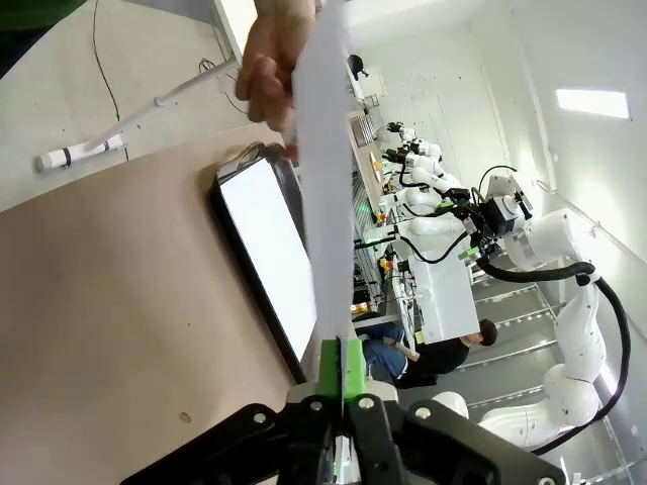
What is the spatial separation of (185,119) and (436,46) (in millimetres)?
4085

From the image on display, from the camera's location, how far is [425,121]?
4.924m

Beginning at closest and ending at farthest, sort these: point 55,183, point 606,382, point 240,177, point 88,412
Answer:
point 88,412, point 240,177, point 55,183, point 606,382

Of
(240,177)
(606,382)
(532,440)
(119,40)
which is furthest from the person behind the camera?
(606,382)

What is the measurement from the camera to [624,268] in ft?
8.192

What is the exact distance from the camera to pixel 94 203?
27.6 cm

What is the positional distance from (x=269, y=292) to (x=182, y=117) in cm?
179.4

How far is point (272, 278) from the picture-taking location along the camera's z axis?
562 millimetres

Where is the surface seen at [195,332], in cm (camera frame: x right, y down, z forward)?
(-13.6, 9.1, 36.8)

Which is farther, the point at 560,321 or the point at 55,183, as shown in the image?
the point at 55,183

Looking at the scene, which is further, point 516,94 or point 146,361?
point 516,94

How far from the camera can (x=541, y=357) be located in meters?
3.934

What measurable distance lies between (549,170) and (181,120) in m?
3.876

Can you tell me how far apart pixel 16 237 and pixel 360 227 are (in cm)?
231.8

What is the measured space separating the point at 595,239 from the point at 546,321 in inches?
72.81

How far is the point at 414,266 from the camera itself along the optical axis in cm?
254.2

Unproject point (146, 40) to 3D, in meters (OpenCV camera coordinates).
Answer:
(-1.001, -1.170, 1.670)

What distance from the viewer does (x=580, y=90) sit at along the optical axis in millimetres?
2400

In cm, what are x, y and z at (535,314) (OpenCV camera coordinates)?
(304.7, 96.4, 458.5)

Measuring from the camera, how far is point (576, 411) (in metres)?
0.640

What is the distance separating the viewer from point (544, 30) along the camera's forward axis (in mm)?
2608

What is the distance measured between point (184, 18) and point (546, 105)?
11.690 feet
